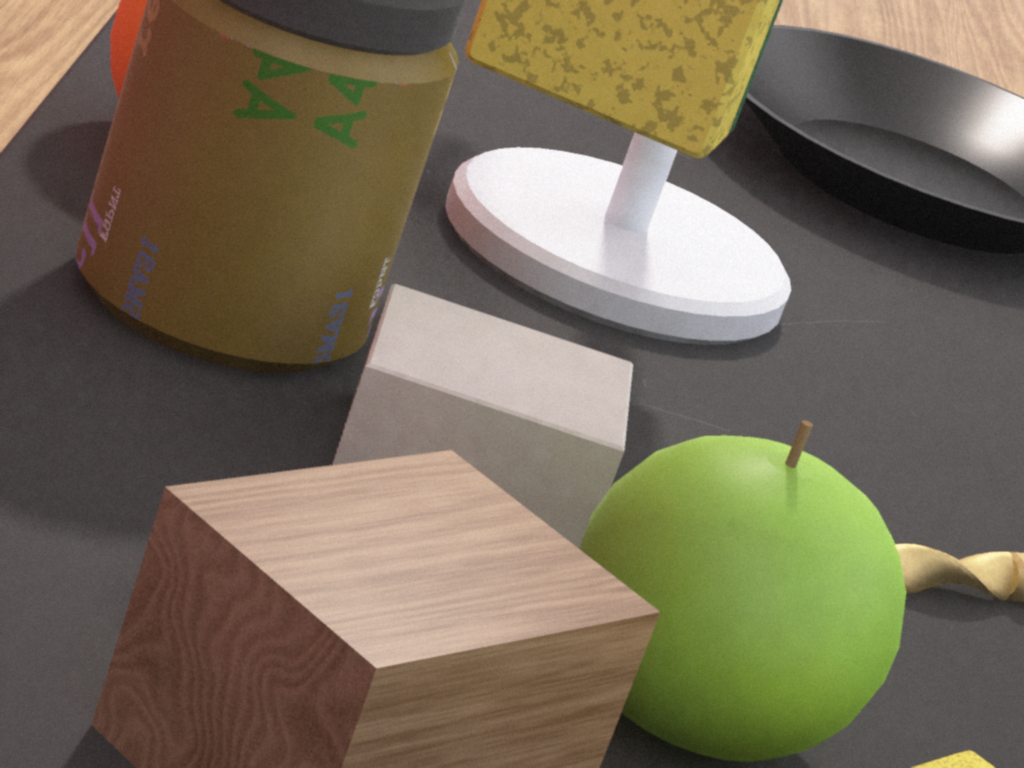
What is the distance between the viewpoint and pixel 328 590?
552 mm

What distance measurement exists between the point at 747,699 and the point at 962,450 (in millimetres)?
259

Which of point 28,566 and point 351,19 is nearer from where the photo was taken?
point 28,566

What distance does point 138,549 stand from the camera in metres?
0.658

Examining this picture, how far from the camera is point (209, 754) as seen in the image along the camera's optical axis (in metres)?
0.565

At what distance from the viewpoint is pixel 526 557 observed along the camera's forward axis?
59.0 centimetres

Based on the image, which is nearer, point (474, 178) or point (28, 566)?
point (28, 566)

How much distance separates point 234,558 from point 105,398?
17.1 centimetres

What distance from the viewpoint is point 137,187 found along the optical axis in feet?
2.439

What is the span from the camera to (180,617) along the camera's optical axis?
1.862 feet

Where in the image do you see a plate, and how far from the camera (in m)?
(897, 135), 1.115 m

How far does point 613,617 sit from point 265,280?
0.194 meters

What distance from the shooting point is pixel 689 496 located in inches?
24.76

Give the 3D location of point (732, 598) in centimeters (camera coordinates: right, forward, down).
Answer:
(4.5, 61.8, 4.4)

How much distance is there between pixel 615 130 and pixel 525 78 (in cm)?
21.0

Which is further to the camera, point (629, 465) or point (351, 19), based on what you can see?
point (629, 465)

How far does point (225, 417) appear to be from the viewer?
0.730m

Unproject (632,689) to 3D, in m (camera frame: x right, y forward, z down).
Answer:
(0.025, 0.633, 0.064)
